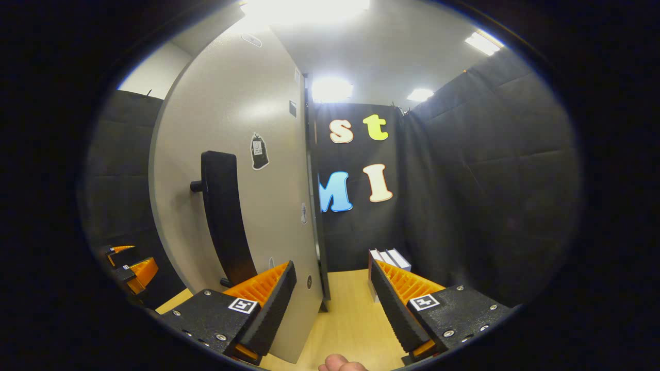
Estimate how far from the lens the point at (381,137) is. 47.6 inches
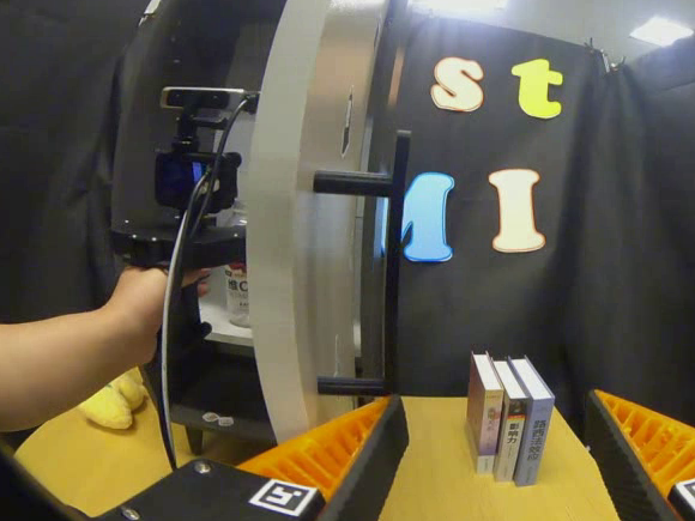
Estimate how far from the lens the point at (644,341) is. 31.2 inches
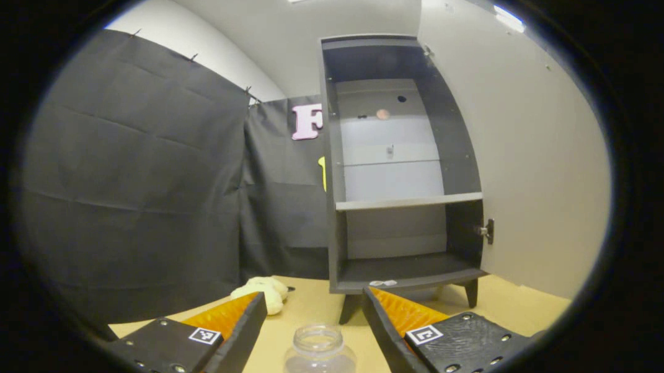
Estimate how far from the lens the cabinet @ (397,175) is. 29.5 inches
